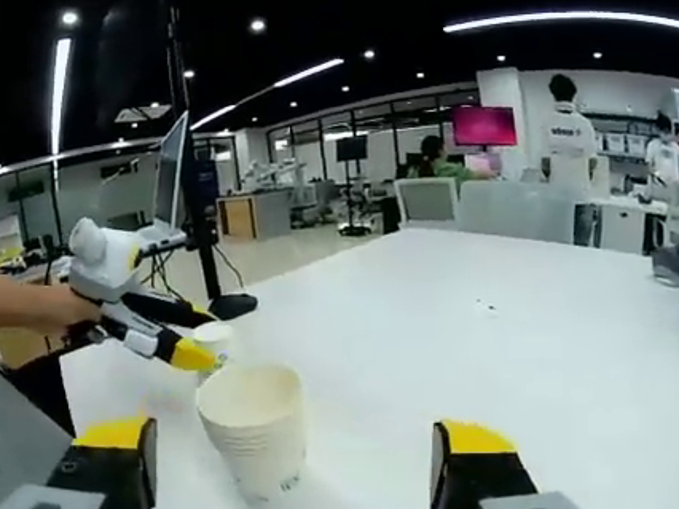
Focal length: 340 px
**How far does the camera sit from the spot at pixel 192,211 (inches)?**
29.8 in

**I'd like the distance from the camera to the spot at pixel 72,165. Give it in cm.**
432.9 cm

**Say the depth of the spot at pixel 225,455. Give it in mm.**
180 mm

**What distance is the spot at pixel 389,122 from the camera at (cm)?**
543.5 cm

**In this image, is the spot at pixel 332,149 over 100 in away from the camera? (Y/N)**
Y

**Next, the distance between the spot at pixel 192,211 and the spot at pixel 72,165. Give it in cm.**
572.8 cm

